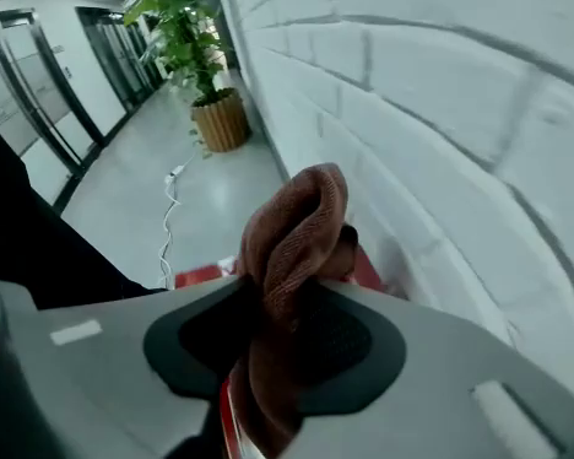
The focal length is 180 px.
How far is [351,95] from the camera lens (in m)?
0.157

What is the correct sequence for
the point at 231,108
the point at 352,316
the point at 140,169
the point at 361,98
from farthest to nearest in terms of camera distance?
the point at 140,169, the point at 231,108, the point at 361,98, the point at 352,316

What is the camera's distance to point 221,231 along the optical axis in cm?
92.4

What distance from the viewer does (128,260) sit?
925 mm

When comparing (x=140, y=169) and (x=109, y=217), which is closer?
(x=109, y=217)

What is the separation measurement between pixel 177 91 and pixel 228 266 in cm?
130.0

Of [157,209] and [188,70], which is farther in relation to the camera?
[157,209]

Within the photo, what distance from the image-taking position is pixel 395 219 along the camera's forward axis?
0.587 ft

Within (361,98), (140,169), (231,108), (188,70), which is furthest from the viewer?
(140,169)

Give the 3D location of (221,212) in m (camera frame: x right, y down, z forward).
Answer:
(-0.361, -0.084, 0.981)

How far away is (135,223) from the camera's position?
1.054 meters

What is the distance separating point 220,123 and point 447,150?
129.9 cm

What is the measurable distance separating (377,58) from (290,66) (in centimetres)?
27.7

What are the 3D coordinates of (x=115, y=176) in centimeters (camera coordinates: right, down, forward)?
(-174.9, -46.4, 141.5)

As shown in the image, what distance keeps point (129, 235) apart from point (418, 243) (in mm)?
1449

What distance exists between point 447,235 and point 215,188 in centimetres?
114.5

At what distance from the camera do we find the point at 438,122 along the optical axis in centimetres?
8.4

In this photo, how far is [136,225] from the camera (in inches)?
41.13

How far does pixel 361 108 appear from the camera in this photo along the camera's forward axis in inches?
6.03

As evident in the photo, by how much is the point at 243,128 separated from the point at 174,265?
102.4 cm

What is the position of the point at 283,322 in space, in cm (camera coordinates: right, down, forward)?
(-0.1, 5.1, 10.0)

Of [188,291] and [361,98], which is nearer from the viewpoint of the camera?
[188,291]

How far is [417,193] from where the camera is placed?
132 millimetres
